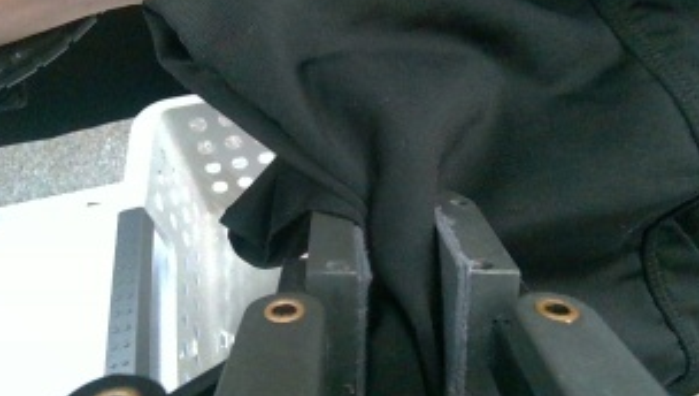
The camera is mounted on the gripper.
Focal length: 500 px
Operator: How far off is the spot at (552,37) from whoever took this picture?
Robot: approx. 4.2 inches
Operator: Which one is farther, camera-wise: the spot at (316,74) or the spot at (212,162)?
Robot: the spot at (212,162)
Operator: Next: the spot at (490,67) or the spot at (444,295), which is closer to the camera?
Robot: the spot at (444,295)
